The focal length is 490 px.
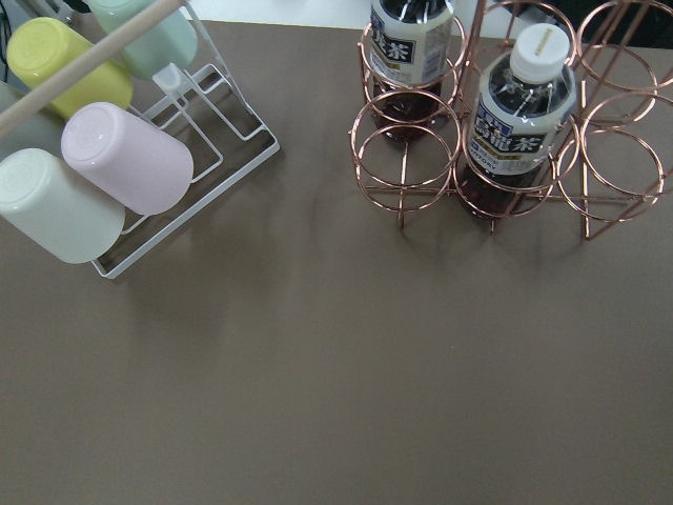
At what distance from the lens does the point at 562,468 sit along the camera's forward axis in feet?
1.365

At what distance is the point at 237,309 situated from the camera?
0.483 m

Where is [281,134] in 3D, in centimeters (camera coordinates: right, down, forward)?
(-6.0, -13.0, 52.4)

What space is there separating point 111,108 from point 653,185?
1.540 feet

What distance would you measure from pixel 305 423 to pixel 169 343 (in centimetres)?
15.5

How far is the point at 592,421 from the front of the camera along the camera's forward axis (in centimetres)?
42.2

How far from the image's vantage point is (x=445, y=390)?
44.2 cm

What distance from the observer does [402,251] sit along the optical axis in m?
0.478

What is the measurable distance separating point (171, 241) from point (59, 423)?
20.7 centimetres

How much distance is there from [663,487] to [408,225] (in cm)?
31.0

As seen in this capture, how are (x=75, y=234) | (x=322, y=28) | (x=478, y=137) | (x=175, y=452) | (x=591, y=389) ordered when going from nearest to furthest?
(x=478, y=137), (x=75, y=234), (x=591, y=389), (x=175, y=452), (x=322, y=28)

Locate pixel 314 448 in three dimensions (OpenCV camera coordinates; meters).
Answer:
(-0.020, 0.175, 0.443)

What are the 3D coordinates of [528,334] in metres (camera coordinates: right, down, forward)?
(0.174, 0.072, 0.446)

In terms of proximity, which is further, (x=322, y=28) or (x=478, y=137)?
(x=322, y=28)

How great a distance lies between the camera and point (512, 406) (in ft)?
1.419

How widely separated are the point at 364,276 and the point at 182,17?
29.1cm

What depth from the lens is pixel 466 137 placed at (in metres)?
0.378

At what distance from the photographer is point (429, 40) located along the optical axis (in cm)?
34.8

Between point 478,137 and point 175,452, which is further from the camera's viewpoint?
point 175,452

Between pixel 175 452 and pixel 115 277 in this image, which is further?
pixel 115 277

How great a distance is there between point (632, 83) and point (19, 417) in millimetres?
700

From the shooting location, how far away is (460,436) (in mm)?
432

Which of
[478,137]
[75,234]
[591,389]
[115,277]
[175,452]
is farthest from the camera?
[115,277]
